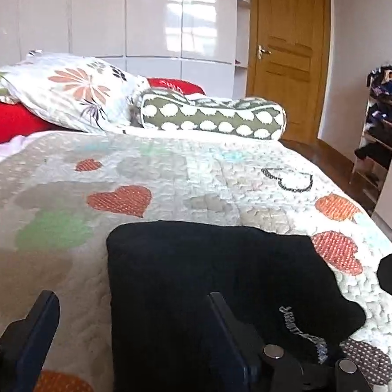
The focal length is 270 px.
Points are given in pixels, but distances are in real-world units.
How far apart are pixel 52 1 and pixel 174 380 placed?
241.0cm

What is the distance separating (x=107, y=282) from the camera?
237 millimetres

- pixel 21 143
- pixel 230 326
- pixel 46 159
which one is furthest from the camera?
pixel 21 143

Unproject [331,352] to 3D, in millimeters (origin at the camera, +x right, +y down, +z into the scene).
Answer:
(105, 104, 156)

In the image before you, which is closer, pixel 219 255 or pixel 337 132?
pixel 219 255

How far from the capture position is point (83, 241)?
0.285 m

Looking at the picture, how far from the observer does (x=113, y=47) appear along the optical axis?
1.837 m

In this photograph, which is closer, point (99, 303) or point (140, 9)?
point (99, 303)

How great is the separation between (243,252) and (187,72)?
2071mm

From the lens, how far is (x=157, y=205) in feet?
1.237

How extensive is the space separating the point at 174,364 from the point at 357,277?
260 mm

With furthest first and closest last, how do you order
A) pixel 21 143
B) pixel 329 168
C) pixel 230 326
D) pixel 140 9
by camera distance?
pixel 329 168 → pixel 140 9 → pixel 21 143 → pixel 230 326

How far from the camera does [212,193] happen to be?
43.0 centimetres

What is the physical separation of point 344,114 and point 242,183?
2790mm

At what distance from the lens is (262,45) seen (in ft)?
8.384

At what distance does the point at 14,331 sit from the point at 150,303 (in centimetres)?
12.1

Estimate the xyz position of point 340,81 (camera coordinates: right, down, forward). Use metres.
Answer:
(1.689, -1.310, 2.603)

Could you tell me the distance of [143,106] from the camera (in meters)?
0.681

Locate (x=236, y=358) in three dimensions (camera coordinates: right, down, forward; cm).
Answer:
(1.5, 4.9, 7.4)

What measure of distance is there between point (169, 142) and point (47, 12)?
195.2cm

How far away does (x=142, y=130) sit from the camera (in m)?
0.700

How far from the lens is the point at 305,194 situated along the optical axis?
46.4 cm

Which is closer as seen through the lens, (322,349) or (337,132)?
(322,349)
